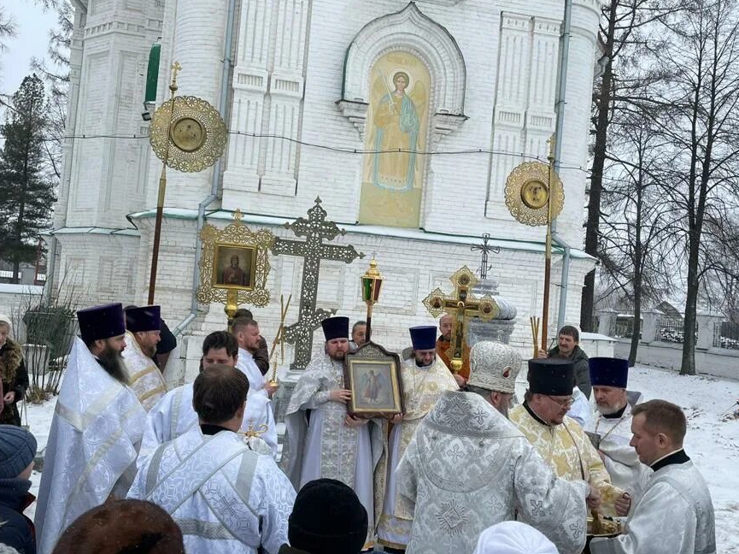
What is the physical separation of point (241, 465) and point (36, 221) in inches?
1236

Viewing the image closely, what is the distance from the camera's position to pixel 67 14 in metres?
27.8

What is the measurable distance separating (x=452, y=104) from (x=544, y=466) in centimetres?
1283

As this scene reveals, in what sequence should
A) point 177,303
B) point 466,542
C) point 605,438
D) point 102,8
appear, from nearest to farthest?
1. point 466,542
2. point 605,438
3. point 177,303
4. point 102,8

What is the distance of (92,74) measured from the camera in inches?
728

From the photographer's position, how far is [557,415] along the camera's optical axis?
3.84 meters

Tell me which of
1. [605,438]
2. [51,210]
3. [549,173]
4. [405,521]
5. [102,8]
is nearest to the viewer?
[605,438]

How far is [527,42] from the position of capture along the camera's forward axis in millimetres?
15821

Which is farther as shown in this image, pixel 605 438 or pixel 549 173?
pixel 549 173

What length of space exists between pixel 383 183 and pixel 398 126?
46.0 inches

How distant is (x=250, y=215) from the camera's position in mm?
14363

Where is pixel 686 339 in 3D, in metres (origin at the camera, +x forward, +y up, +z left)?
(19.40, -1.54, -7.79)

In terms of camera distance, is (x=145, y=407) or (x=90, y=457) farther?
(x=145, y=407)

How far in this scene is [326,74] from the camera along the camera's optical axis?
48.9 feet

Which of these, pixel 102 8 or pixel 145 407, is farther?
pixel 102 8

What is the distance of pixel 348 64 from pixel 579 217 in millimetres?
5852

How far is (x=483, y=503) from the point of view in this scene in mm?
3419

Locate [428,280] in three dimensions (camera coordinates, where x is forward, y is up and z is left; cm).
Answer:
(1513, -7, -114)

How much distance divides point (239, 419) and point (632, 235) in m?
21.5

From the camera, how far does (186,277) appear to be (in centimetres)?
1445

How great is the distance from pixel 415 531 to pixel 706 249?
65.5ft

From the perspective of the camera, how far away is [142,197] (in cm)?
1800

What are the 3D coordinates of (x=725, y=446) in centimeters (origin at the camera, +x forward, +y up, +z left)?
(1156, -248, -521)
